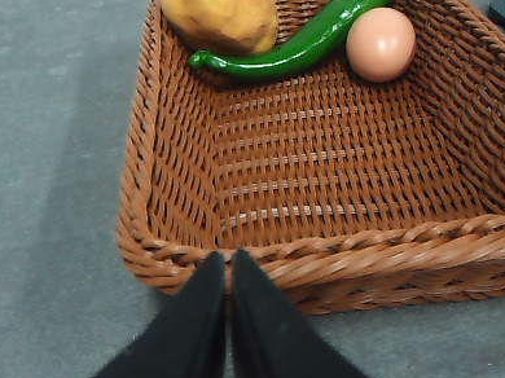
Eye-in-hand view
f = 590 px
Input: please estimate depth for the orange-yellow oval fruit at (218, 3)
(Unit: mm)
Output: It's 357 mm away.
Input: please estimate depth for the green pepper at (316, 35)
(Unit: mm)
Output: It's 393 mm away.
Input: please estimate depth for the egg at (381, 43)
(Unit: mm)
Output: It's 360 mm away.
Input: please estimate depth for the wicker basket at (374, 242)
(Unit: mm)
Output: It's 199 mm away.
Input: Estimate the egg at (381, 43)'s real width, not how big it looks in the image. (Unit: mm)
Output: About 42 mm across.
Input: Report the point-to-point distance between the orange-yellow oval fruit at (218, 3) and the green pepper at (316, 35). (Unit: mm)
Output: About 76 mm.
